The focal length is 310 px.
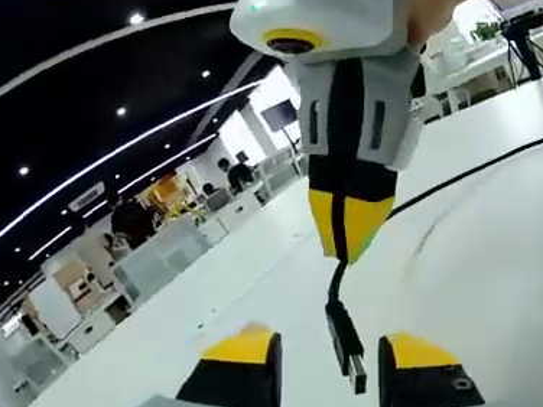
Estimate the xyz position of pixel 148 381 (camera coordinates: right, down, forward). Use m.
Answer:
(-0.182, 0.245, 0.348)

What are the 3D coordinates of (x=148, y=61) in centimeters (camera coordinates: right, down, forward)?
(-166.4, -177.4, 340.7)

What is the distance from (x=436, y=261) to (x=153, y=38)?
3.764 meters

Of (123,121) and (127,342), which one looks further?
(123,121)

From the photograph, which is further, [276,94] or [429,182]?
[276,94]

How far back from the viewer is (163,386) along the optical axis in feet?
1.029

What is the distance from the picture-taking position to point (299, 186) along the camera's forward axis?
1.105m

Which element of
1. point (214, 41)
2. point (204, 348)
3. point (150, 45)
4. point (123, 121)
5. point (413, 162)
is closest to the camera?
point (204, 348)

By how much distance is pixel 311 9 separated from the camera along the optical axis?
0.319 ft

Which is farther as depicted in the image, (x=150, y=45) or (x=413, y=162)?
(x=150, y=45)

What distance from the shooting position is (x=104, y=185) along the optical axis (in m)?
5.652

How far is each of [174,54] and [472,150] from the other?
415.7 centimetres

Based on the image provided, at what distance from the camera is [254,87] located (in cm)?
587.0

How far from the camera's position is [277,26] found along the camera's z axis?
11.2 cm

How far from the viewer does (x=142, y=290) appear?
1324 mm

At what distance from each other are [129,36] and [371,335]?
355.9 cm

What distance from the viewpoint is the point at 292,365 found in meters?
0.224

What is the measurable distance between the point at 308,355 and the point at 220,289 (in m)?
0.339

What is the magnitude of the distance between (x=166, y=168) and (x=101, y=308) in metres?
4.587

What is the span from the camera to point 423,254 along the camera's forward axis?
24.6 centimetres

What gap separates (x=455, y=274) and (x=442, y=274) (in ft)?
0.041

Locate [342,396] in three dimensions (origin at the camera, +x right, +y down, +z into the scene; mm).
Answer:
(40, 123, 162)

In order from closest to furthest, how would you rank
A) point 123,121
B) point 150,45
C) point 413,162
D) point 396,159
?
point 396,159 → point 413,162 → point 150,45 → point 123,121
